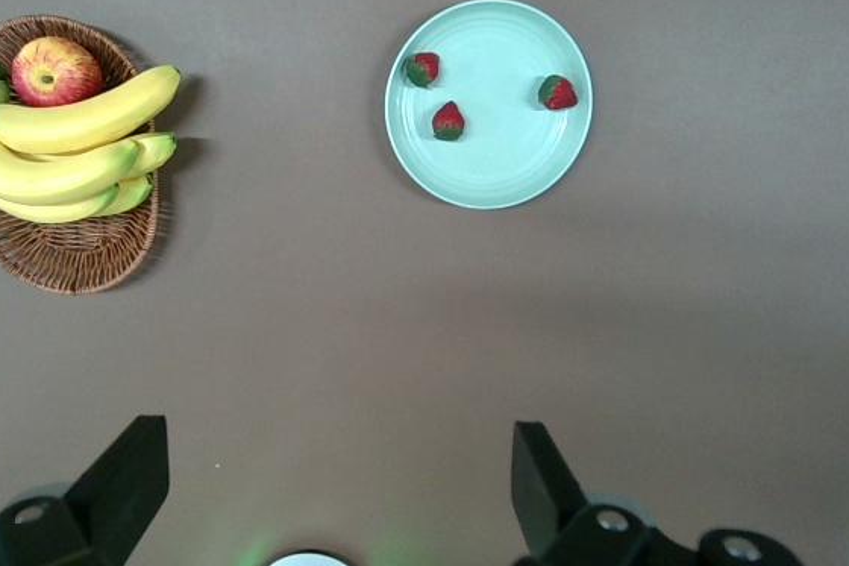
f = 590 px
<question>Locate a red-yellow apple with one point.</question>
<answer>(x=56, y=70)</answer>
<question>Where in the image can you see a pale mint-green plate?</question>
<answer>(x=494, y=164)</answer>
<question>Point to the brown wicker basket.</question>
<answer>(x=62, y=257)</answer>
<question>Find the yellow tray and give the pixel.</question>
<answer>No yellow tray in view.</answer>
